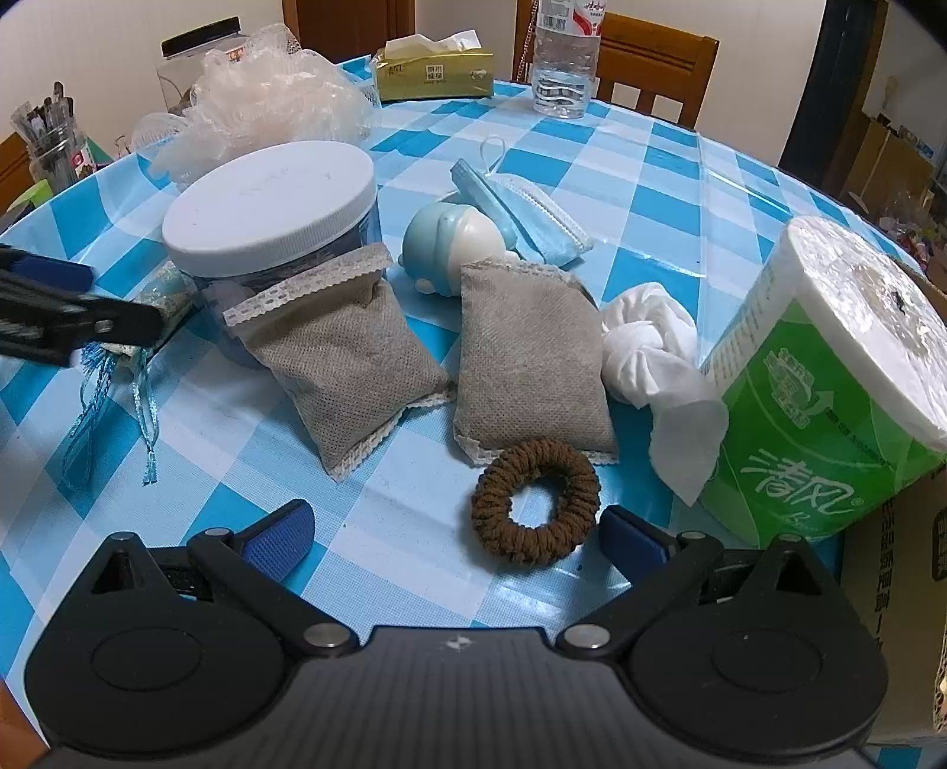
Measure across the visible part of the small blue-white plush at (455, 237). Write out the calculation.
True span ≈ 4.5 cm
Edges: (409, 277), (484, 214)
Span in pixels = √((484 − 409)² + (277 − 214)²) = 98 px
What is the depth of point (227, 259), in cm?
13.4
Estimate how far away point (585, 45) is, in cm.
31.1
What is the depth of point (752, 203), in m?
0.312
